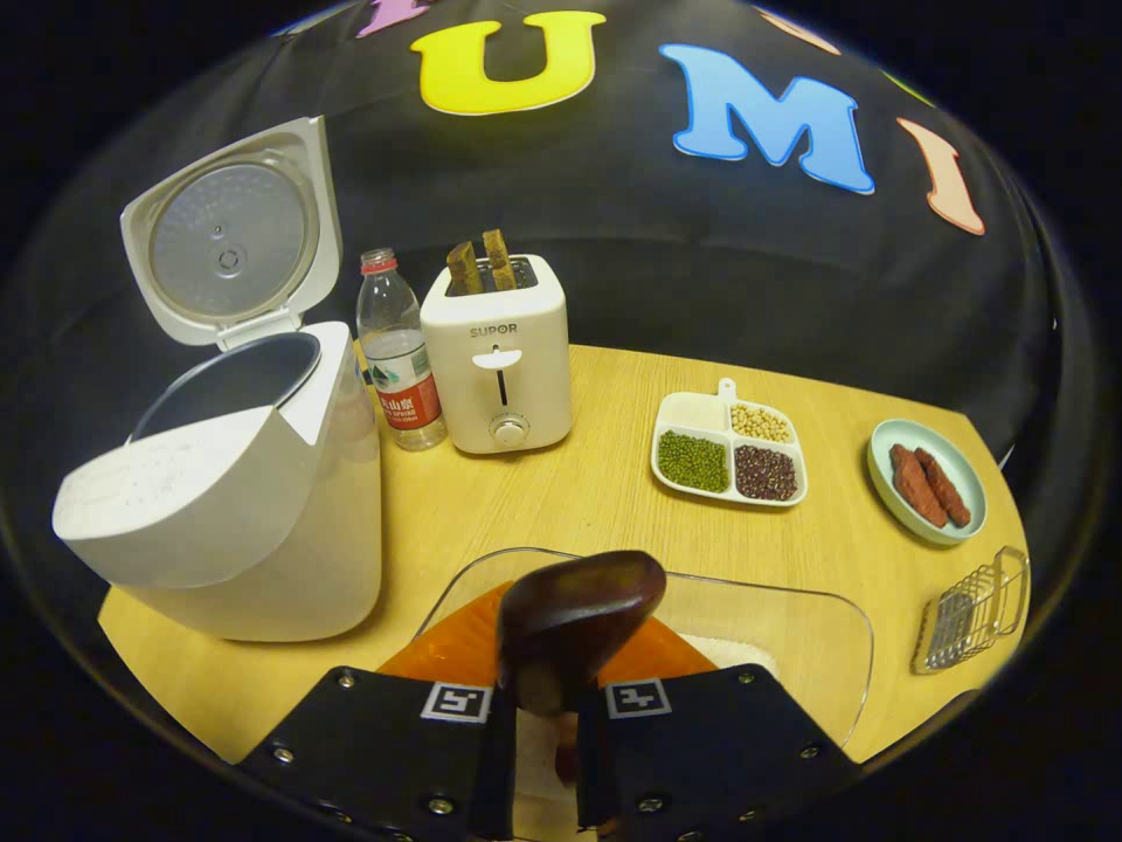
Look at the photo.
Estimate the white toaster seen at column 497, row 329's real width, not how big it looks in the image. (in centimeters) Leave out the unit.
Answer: 11.2
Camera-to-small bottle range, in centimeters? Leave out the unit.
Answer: 28.1
